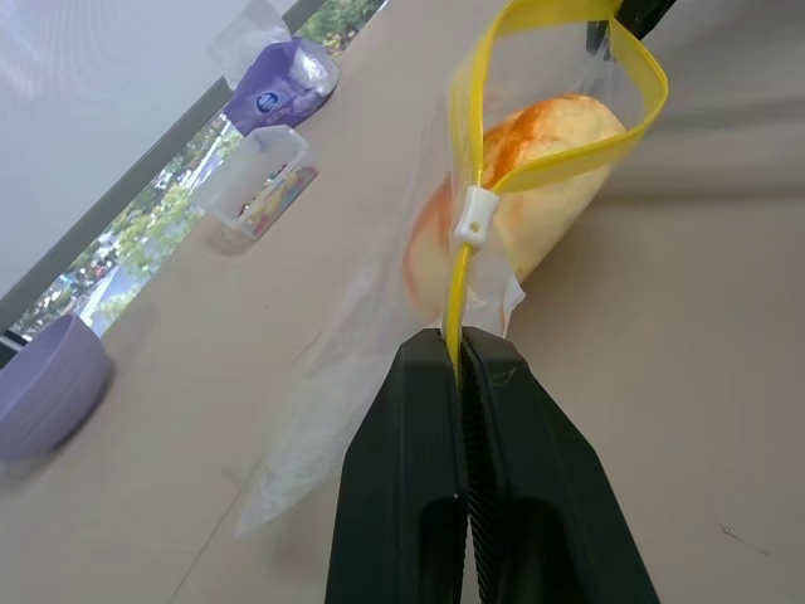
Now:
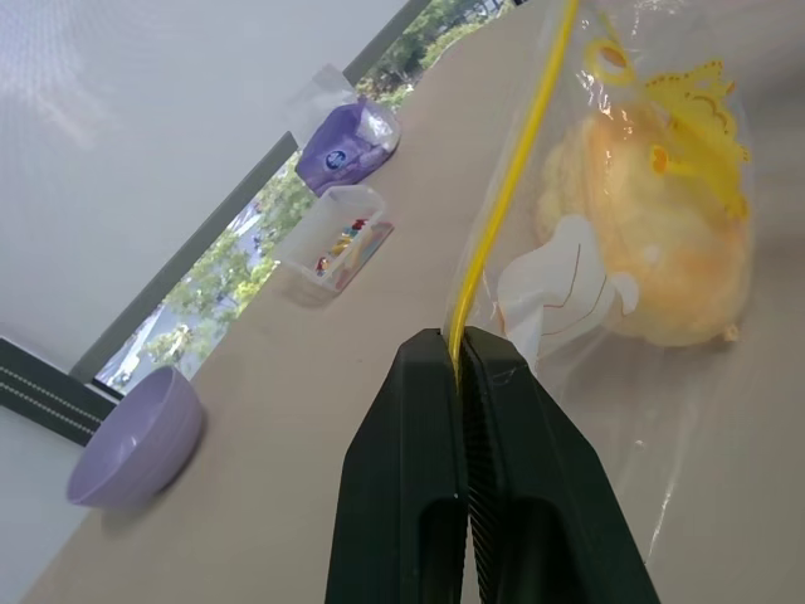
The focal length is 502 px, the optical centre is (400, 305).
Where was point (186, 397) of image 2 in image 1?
[86, 346]
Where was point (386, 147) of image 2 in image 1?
[321, 91]
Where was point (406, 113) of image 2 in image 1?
[347, 58]
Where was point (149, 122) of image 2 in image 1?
[66, 54]
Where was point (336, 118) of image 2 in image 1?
[268, 57]
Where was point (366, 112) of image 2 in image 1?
[300, 52]
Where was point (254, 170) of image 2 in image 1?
[188, 115]
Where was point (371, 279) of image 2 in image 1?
[289, 226]
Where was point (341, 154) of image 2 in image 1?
[273, 96]
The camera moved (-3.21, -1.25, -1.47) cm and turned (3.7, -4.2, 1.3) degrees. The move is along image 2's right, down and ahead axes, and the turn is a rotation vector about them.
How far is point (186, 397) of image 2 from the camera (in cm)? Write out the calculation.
In image 1: (86, 346)
Lens distortion: small
Without the rotation = (86, 346) rotated by (-3.7, 4.2, -1.3) degrees = (134, 383)
Parallax in x = 134 − 186 = -52 px
Pixels from centre = 134 − 400 = -266 px
Depth = (focal length × move right − pixels from centre × move ahead) ÷ parallax = (502 × (-3.21) − (-266) × (-1.47)) ÷ (-52) = (-1611.42 − 391.02) ÷ (-52) = -2002.44 ÷ (-52) = 38.5 cm
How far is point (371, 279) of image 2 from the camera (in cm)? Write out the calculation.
In image 1: (289, 226)
Lens distortion: small
Without the rotation = (289, 226) rotated by (-3.7, 4.2, -1.3) degrees = (326, 262)
Parallax in x = 326 − 371 = -45 px
Pixels from centre = 326 − 400 = -74 px
Depth = (focal length × move right − pixels from centre × move ahead) ÷ parallax = (502 × (-3.21) − (-74) × (-1.47)) ÷ (-45) = (-1611.42 − 108.78) ÷ (-45) = -1720.2 ÷ (-45) = 38.2 cm
